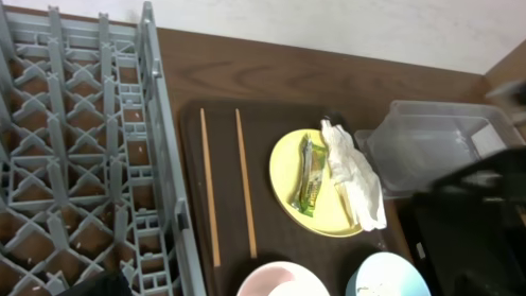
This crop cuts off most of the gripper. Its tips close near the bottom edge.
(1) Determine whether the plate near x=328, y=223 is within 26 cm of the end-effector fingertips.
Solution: no
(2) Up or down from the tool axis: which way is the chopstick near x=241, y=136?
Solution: down
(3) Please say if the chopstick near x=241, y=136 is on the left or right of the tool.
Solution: left
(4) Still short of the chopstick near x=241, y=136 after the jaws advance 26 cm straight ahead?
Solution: yes
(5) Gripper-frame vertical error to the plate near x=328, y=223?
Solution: 22.7 cm down
